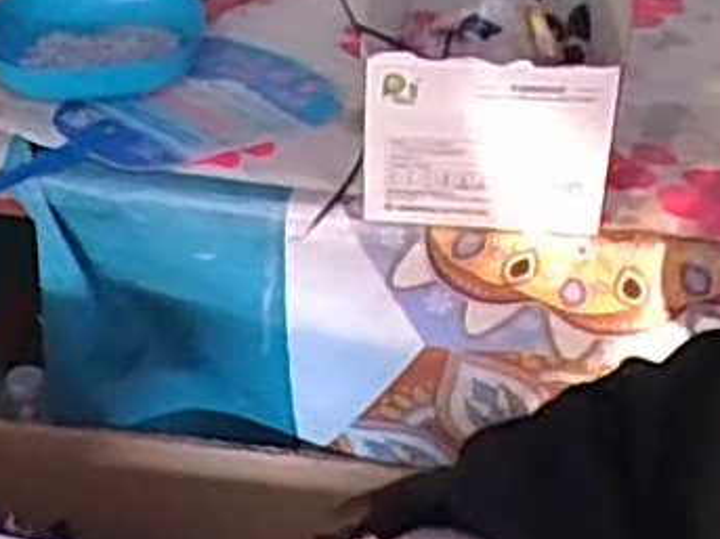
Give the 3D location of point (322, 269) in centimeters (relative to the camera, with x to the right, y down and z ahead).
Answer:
(-2.1, 0.0, 70.4)

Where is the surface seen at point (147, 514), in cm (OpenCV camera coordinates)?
(-13.9, 16.1, 83.0)

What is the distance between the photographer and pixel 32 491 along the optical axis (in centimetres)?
82.6

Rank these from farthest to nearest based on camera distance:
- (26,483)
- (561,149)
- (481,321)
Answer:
(26,483), (481,321), (561,149)

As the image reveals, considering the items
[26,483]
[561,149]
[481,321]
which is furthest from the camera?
[26,483]

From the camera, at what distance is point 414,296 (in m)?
0.714

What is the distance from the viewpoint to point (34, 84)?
770 mm

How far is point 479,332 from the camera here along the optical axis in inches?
28.54

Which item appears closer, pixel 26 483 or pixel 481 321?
pixel 481 321

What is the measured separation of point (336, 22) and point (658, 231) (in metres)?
0.276

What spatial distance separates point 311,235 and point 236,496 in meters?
0.215

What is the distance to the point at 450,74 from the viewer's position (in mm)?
629

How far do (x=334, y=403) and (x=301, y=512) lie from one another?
0.281 ft

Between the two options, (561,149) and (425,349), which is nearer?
(561,149)

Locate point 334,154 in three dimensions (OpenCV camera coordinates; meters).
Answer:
(-0.015, -0.065, 0.742)

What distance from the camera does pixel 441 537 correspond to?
12.68 inches

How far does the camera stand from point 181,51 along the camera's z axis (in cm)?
82.9

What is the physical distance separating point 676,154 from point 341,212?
0.625 feet

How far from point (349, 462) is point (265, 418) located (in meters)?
0.066

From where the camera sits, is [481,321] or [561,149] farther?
[481,321]

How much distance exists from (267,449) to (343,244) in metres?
0.177

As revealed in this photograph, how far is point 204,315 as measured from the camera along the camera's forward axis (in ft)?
2.508

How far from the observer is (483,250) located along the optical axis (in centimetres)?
69.1
